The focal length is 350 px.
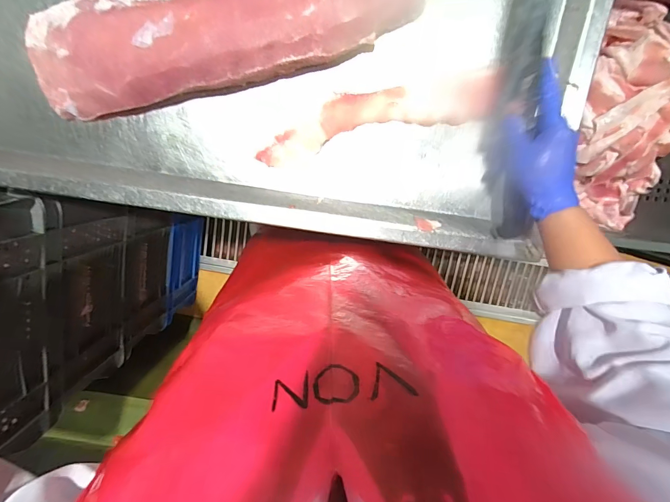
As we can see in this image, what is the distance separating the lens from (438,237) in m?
0.502

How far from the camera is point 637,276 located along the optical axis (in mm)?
332

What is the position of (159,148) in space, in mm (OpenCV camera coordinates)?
(-253, -148, 511)

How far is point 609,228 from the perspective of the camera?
2.473ft

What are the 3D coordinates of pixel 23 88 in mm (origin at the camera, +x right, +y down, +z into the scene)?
(-438, -228, 501)

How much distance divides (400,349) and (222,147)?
1.293ft

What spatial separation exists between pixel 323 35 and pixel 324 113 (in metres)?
0.093

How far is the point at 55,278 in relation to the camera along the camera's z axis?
668 mm

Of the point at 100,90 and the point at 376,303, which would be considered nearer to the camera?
the point at 376,303

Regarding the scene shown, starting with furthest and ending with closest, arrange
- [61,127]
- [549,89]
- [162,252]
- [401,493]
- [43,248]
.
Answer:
[162,252] > [43,248] > [61,127] > [549,89] > [401,493]

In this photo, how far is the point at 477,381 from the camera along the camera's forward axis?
22.7 centimetres

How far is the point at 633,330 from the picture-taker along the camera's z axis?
31.6 centimetres

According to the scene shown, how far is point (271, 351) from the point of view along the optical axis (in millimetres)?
267

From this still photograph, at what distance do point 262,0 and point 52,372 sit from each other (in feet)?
2.503

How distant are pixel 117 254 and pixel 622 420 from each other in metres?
0.970

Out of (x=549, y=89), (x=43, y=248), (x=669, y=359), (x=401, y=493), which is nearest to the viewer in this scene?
(x=401, y=493)

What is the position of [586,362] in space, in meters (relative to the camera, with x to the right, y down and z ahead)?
(0.242, 0.108, 0.336)

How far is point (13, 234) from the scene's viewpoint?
1.922 ft

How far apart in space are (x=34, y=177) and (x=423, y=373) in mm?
586

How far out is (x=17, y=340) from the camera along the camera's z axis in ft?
2.043

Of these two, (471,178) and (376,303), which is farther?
(471,178)

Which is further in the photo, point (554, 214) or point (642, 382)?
point (554, 214)

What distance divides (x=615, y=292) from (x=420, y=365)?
0.781 ft
